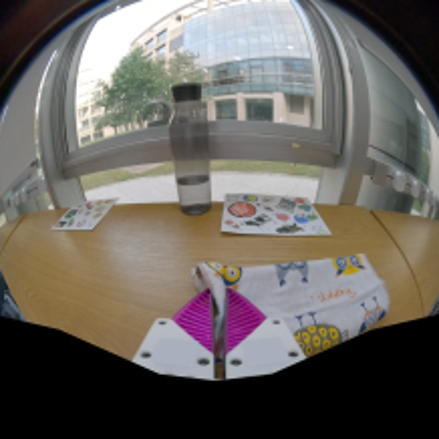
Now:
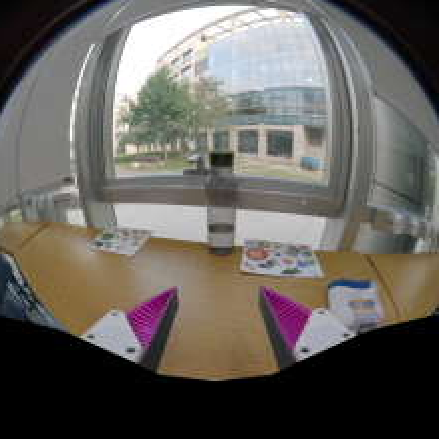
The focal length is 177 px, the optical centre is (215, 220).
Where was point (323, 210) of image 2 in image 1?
[317, 157]
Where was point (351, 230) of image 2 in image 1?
[353, 180]
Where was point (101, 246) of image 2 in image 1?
[64, 226]
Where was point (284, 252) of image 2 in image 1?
[277, 206]
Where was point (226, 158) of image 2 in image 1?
[192, 89]
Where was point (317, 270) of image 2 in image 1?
[321, 227]
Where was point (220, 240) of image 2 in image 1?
[193, 196]
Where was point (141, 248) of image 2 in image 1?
[103, 219]
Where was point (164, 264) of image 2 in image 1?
[126, 234]
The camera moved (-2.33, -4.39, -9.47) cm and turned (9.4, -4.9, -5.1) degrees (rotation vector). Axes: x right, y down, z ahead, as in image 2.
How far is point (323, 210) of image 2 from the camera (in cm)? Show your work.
In image 1: (317, 157)
Lens distortion: too large to triangulate
Depth by eye ≈ 46.0 cm
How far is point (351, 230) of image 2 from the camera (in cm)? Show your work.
In image 1: (353, 180)
Lens distortion: too large to triangulate
Depth by eye ≈ 40.6 cm
